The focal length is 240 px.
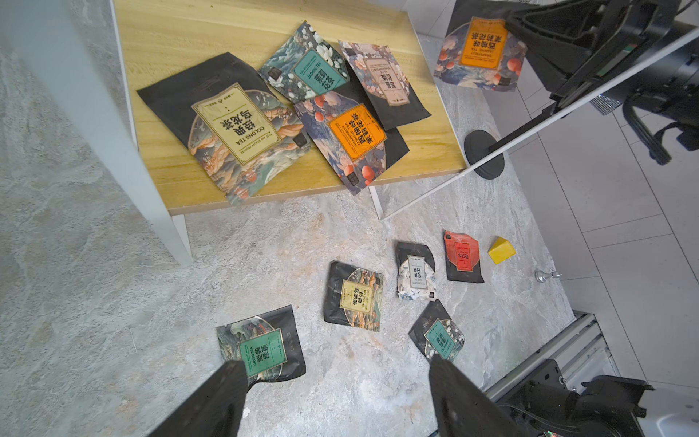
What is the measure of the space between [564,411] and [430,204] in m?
0.34

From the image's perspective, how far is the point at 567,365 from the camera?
0.47m

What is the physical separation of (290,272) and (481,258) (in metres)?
0.36

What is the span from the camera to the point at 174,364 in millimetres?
248

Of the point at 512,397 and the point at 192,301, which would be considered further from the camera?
the point at 512,397

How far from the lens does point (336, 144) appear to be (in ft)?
0.63

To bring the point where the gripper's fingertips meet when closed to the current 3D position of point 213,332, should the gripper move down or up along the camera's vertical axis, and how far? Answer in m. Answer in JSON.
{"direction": "down", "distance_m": 0.055}

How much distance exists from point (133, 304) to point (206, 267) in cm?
7.2

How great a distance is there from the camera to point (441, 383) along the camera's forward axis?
0.08m

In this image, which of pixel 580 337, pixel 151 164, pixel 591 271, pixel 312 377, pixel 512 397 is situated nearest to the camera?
pixel 151 164

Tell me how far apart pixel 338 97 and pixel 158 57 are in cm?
12.7

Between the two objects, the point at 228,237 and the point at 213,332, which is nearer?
the point at 213,332

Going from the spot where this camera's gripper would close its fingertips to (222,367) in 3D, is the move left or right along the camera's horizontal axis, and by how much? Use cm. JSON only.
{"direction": "left", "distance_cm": 4.2}

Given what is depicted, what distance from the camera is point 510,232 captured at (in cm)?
52.3

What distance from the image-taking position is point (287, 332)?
0.973 feet

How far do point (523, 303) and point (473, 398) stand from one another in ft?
1.74

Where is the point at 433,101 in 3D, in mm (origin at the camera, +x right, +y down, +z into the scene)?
(102, -131, 266)

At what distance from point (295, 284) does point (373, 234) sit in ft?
0.46

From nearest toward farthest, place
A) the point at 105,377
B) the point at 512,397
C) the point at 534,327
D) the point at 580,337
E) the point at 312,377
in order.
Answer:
1. the point at 105,377
2. the point at 312,377
3. the point at 512,397
4. the point at 534,327
5. the point at 580,337

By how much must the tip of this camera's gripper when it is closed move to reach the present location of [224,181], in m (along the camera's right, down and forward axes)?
(-0.074, -0.079, 0.061)

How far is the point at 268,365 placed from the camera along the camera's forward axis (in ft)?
0.90

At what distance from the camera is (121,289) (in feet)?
0.81

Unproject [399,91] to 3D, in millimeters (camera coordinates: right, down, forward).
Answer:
(58, -126, 238)

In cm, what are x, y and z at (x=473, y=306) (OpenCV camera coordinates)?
(23.5, 12.6, 42.6)

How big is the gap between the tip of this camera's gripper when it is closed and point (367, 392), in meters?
0.27

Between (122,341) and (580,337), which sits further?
(580,337)

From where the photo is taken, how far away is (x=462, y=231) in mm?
465
